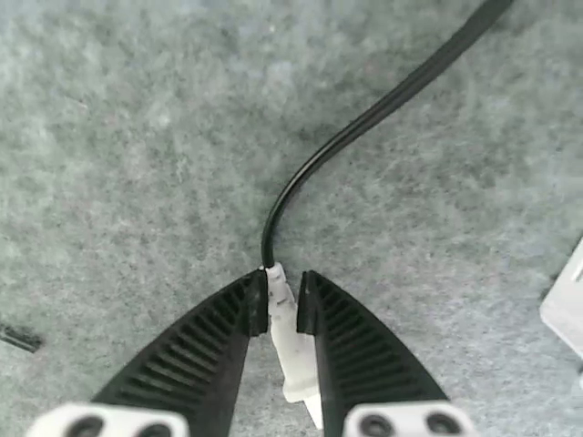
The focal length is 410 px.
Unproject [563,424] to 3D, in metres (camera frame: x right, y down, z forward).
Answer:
(0.102, 0.080, 0.159)

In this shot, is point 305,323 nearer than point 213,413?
No

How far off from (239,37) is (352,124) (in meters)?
0.036

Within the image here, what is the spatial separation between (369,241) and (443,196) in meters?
0.025

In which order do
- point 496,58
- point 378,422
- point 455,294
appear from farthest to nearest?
point 455,294
point 496,58
point 378,422

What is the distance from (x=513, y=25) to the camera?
0.104 metres

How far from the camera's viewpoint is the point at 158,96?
4.25 inches

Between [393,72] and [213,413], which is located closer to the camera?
[213,413]

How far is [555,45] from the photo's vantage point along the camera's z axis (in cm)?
10.6

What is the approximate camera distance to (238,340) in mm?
104

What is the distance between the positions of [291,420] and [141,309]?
0.070 metres

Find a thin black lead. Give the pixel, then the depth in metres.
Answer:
[365,117], 0.110 metres

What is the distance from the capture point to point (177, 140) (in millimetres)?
113

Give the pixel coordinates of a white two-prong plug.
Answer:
(289, 360)

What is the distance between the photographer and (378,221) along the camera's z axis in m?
0.124

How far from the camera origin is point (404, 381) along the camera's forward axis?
8.5cm

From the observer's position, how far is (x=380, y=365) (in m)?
0.089

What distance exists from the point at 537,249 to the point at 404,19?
0.265 feet

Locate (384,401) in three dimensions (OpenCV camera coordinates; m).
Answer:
(0.016, 0.035, 0.080)
